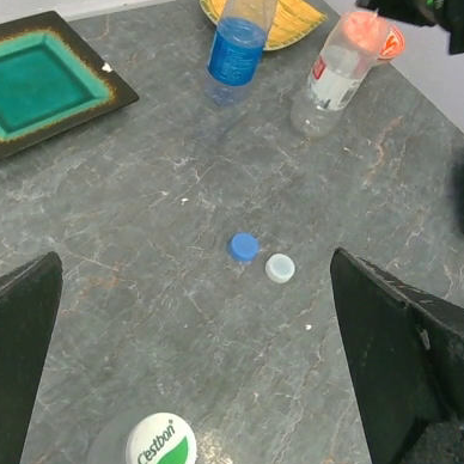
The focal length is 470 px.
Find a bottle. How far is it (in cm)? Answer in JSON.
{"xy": [246, 20], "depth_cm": 56.2}
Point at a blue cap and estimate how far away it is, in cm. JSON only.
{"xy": [244, 245], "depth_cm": 54.0}
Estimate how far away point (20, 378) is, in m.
0.12
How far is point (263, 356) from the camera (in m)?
0.48
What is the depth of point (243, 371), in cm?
47.0
